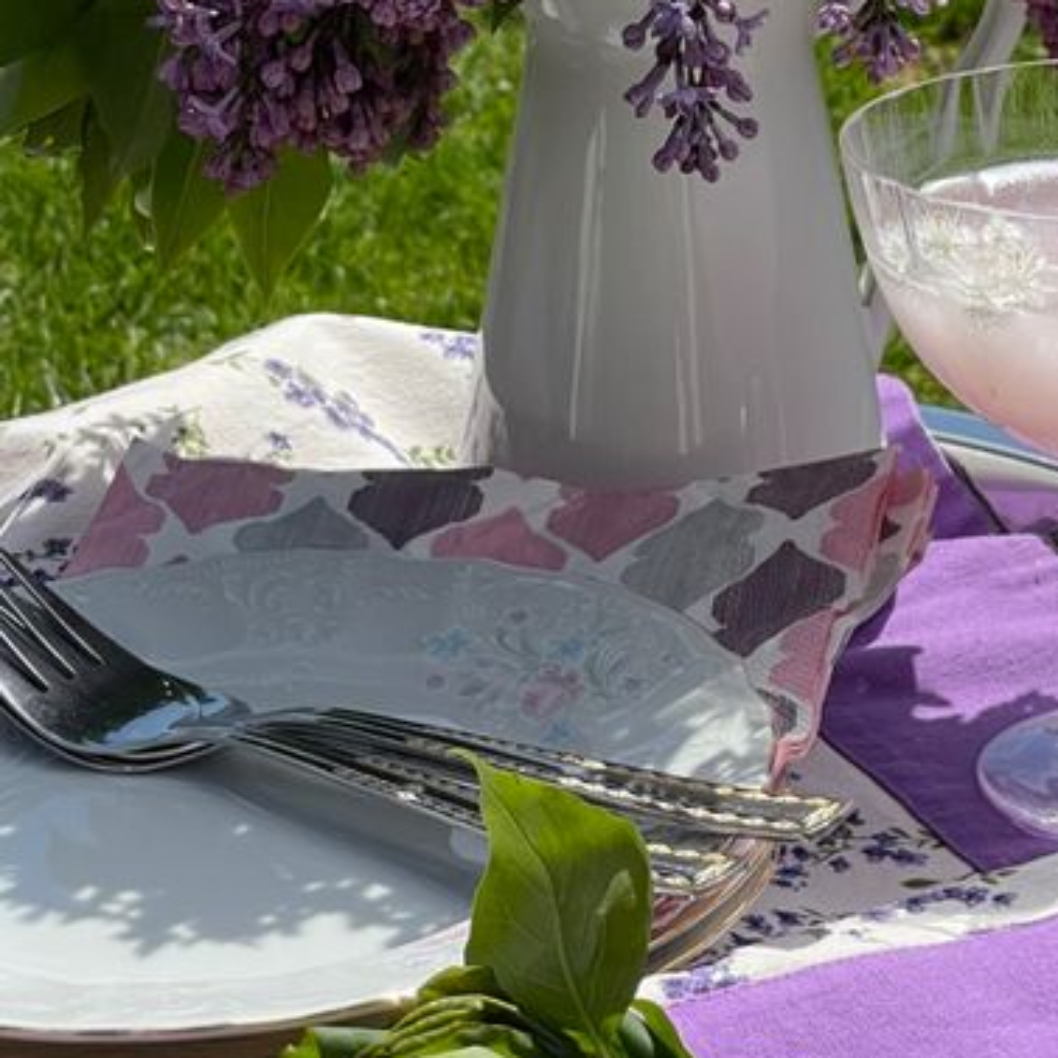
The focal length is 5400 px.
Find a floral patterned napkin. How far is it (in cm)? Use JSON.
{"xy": [646, 545], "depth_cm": 95.1}
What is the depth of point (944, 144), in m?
0.955
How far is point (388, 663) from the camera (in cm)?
91.8
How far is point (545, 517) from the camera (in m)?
0.957
